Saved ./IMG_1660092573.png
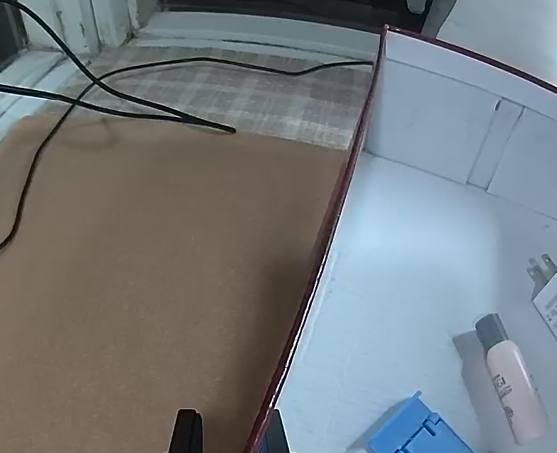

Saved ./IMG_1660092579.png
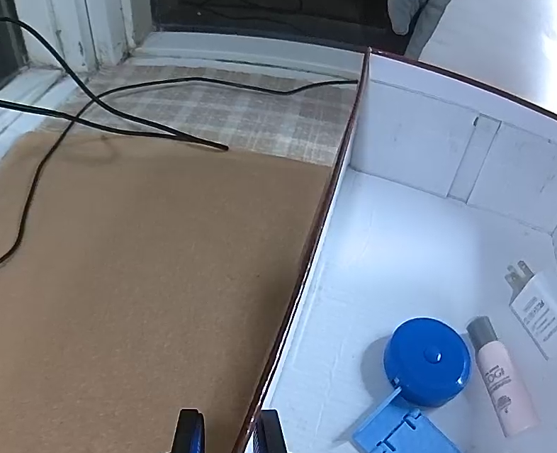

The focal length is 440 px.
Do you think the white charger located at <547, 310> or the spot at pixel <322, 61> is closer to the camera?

the white charger located at <547, 310>

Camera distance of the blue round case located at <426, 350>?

21.5 centimetres

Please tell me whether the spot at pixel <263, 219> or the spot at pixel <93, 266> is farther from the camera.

the spot at pixel <263, 219>

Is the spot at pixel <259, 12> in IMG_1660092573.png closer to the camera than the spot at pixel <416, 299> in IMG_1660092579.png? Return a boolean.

false

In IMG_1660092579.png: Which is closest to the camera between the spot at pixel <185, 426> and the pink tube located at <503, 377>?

the spot at pixel <185, 426>

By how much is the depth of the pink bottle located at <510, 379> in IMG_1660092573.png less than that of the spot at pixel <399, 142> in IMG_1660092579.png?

12.2 centimetres

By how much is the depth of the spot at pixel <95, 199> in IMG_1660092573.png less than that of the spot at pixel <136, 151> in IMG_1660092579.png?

6.4 centimetres

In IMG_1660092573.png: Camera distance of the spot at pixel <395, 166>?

31.5 centimetres

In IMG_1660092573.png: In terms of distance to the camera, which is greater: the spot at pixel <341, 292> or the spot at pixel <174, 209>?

the spot at pixel <174, 209>

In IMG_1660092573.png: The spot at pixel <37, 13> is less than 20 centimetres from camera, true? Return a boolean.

false

